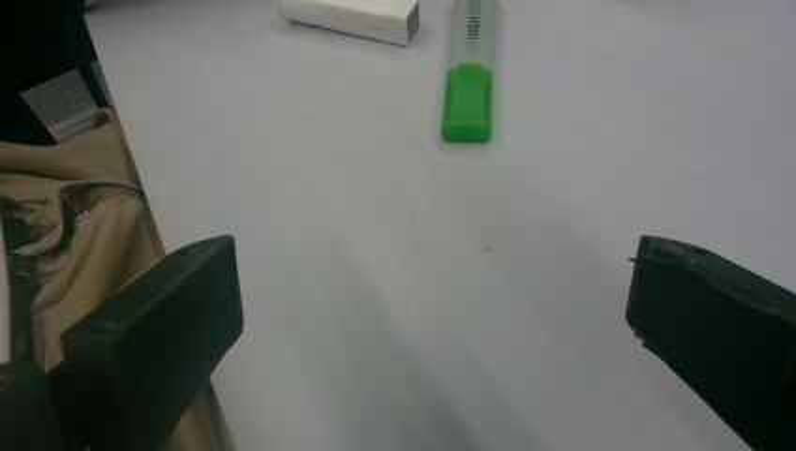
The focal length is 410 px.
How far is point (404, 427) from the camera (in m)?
0.140
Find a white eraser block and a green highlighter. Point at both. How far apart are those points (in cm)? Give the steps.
White eraser block: at (376, 19), depth ≈ 23.4 cm
Green highlighter: at (468, 87), depth ≈ 20.0 cm
Gap in the image plane ≈ 6.9 cm
Depth gap = 23.4 - 20.0 = 3.4 cm
Distance = sqrt(gap in the image plane^2 + depth gap^2) = sqrt(6.9^2 + 3.4^2) = 7.7 cm
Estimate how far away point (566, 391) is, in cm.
14.0
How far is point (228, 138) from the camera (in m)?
0.221
